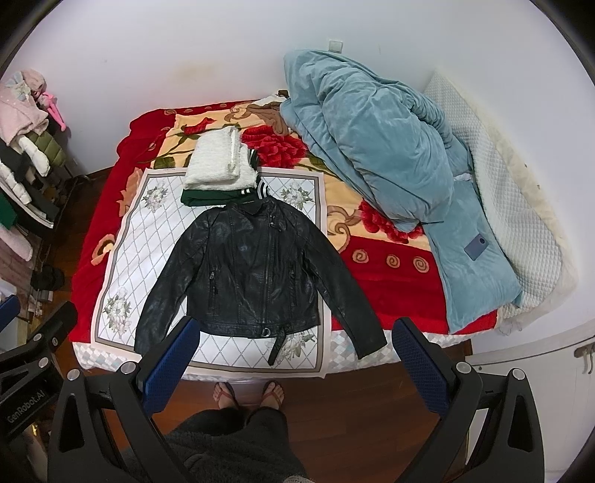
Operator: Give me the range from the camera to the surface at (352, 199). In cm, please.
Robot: I'd say 96.8 cm.
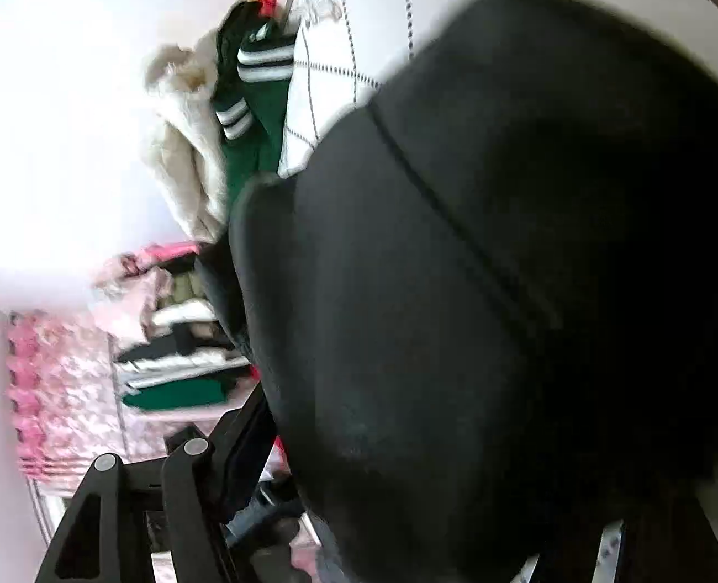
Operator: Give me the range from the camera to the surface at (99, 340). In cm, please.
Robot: I'd say 199.9 cm.
